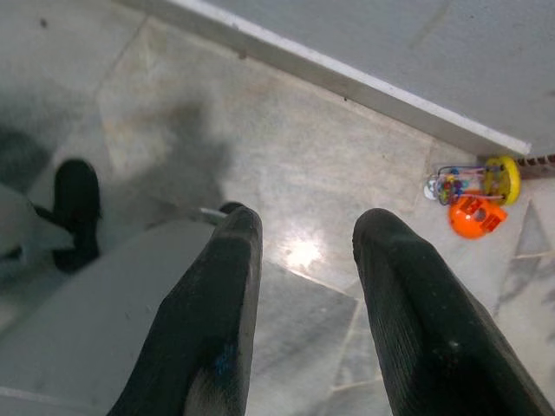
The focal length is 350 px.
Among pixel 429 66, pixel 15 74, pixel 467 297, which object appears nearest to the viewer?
pixel 467 297

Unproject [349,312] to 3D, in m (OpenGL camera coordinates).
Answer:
(0.133, -0.198, -0.639)

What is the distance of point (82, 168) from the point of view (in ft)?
1.993

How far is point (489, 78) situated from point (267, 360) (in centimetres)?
56.1

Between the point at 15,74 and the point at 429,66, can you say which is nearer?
the point at 429,66

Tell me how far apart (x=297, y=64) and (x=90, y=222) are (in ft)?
1.467

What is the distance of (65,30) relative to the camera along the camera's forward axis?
60.6 centimetres

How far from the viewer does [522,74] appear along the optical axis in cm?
41.4

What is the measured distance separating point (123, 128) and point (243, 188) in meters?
0.234

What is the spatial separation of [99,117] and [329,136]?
1.338 ft

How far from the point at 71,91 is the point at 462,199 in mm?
718

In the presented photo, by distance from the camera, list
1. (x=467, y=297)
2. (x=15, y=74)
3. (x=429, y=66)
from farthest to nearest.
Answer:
(x=15, y=74)
(x=429, y=66)
(x=467, y=297)

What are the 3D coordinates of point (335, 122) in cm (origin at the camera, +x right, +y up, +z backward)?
(10.5, 14.6, -63.3)

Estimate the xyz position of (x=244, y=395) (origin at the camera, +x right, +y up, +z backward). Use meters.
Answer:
(-0.007, -0.040, -0.072)

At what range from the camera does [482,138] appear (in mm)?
574

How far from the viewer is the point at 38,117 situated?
60.6cm

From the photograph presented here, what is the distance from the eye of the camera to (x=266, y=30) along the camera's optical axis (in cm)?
53.5

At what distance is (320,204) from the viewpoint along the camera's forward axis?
63.7cm

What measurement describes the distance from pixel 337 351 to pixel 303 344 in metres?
0.063

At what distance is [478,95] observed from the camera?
0.486 metres

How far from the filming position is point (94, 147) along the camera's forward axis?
2.014 feet

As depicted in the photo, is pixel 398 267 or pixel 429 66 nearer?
pixel 398 267

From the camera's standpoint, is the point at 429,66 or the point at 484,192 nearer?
the point at 429,66
